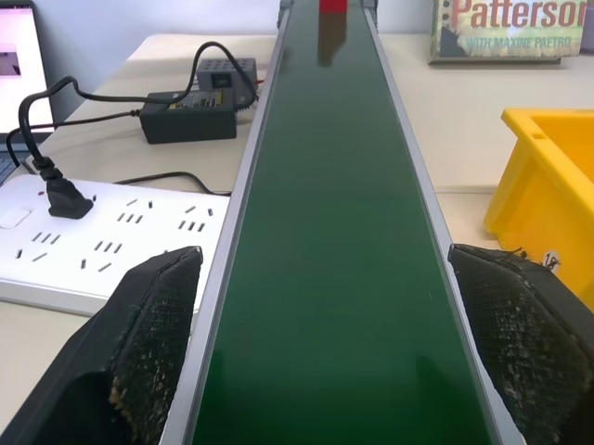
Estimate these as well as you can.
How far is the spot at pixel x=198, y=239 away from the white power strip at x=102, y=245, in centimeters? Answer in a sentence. The estimated distance from the white power strip at x=102, y=245 to the spot at pixel x=198, y=239 is 5.7 cm.
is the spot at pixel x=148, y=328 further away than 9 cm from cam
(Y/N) N.
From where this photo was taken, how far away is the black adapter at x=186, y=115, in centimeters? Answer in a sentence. In this image, the depth of the black adapter at x=186, y=115 is roughly 33.9 cm.
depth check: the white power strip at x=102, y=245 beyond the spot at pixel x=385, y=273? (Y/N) Y.
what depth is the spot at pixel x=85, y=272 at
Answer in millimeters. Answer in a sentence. The depth of the spot at pixel x=85, y=272 is 203 mm.
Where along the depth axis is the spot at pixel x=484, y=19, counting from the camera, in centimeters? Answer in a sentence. In this image, the depth of the spot at pixel x=484, y=19 is roughly 44.3 cm.
